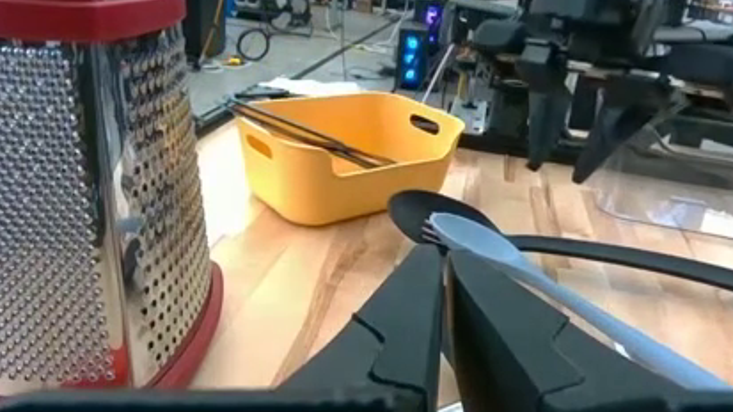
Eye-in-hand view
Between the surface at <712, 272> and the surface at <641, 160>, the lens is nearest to the surface at <712, 272>.
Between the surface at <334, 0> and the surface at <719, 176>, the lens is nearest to the surface at <719, 176>.
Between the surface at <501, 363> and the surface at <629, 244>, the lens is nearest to the surface at <501, 363>.
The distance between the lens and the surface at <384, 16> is 418.4 centimeters.
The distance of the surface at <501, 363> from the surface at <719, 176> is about 59.3 centimeters.
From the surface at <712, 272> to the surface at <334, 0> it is 401.9 centimeters.
